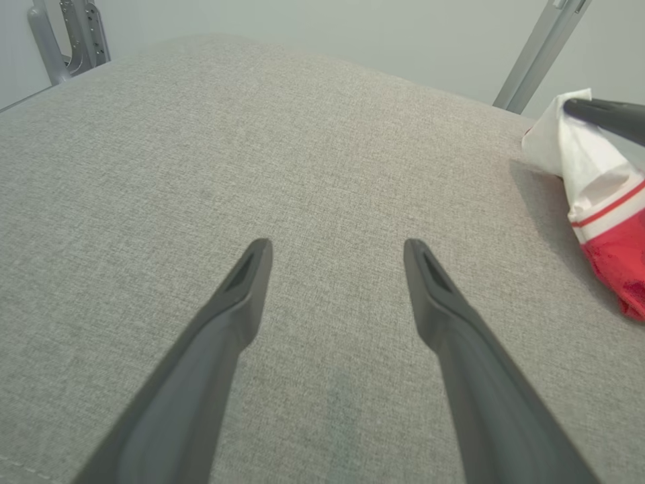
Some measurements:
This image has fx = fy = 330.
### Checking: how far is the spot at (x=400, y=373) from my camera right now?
~15.9cm

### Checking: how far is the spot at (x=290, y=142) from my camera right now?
~25.2cm

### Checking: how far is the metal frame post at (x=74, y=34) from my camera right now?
~77.0cm

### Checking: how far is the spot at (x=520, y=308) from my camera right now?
~18.8cm

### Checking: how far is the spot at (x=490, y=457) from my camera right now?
~5.6cm

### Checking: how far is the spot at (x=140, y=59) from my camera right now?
~33.0cm

